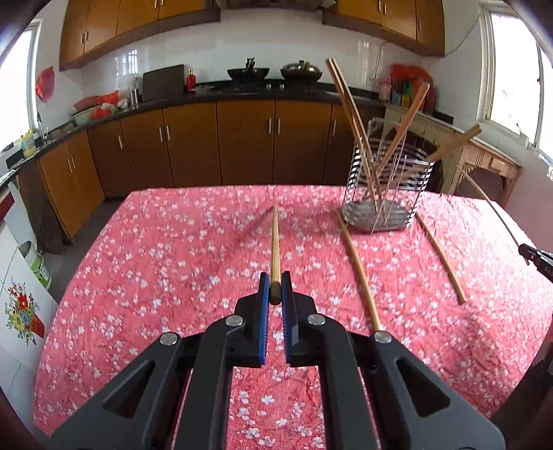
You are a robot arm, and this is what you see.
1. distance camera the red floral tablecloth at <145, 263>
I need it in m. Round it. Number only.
0.25
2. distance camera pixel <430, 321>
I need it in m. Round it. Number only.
0.19
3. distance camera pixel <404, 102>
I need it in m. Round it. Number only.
1.45
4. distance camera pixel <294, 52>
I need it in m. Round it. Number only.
1.38
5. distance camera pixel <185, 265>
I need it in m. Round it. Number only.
0.26
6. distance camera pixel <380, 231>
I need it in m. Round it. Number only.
0.33
